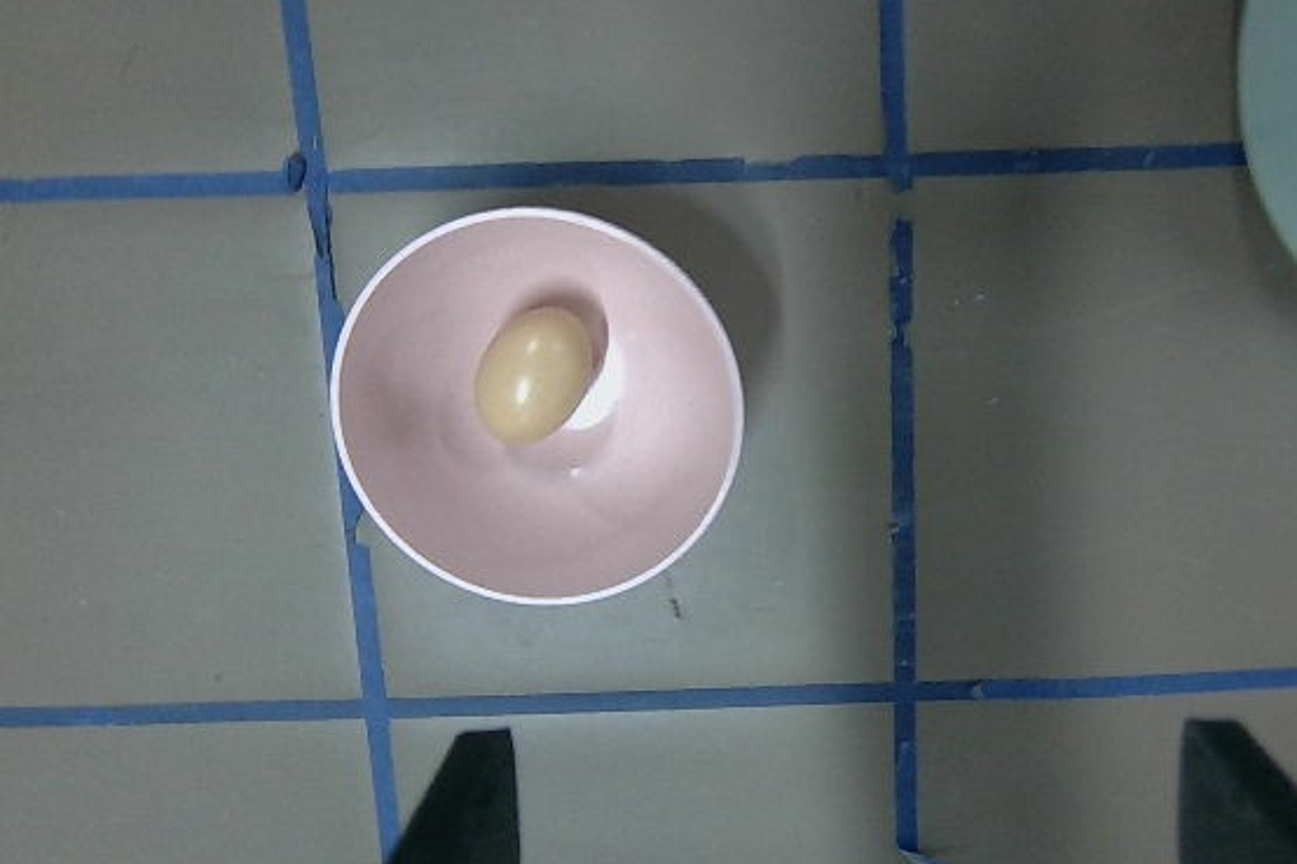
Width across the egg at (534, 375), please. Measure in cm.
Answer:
5.8 centimetres
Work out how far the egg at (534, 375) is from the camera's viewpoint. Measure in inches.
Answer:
16.5 inches
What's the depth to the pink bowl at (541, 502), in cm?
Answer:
45.2 centimetres
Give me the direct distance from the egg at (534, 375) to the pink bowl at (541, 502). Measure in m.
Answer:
0.062 metres
